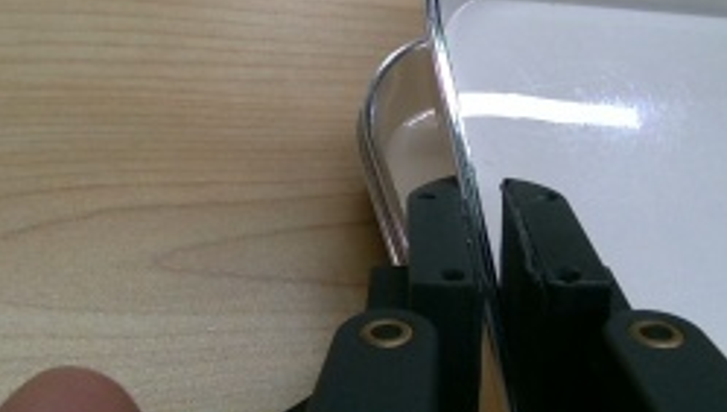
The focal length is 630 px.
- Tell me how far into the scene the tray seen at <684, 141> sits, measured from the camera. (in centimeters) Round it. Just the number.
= 16
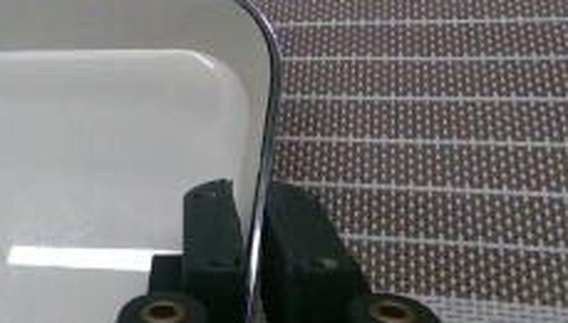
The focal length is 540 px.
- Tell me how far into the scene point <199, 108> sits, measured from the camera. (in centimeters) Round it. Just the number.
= 13
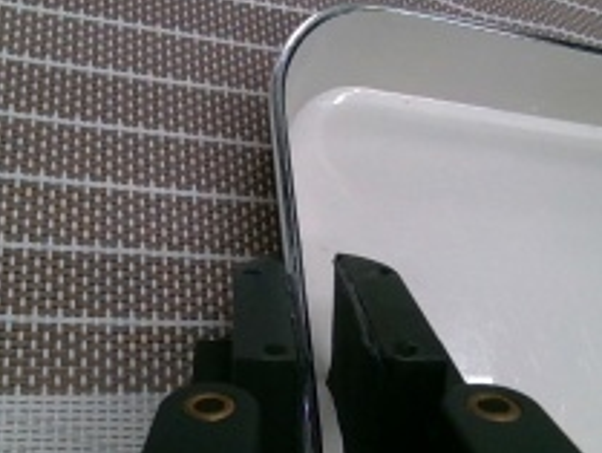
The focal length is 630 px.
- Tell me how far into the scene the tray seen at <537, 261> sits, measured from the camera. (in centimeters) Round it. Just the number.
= 15
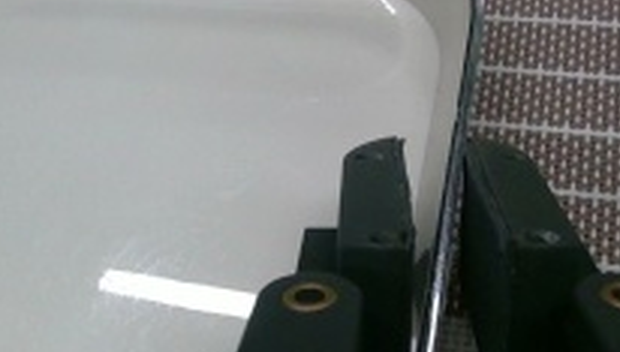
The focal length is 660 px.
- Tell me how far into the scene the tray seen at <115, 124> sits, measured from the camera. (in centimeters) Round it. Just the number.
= 14
